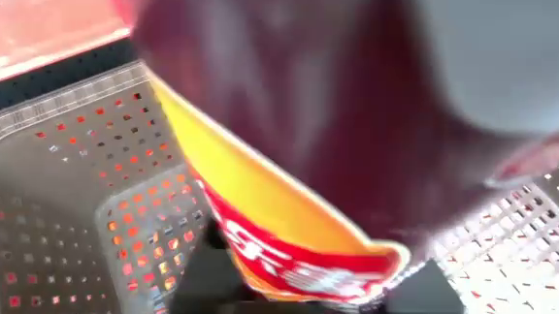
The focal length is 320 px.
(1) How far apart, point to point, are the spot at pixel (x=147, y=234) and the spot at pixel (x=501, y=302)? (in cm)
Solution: 24.0 cm
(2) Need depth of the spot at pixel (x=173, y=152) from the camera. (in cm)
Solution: 22.9 cm
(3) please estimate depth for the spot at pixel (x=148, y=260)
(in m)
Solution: 0.206 m
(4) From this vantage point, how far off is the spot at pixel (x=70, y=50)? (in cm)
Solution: 17.4 cm
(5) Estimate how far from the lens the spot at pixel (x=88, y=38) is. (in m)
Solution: 0.174 m
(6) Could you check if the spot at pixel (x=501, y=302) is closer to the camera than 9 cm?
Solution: no
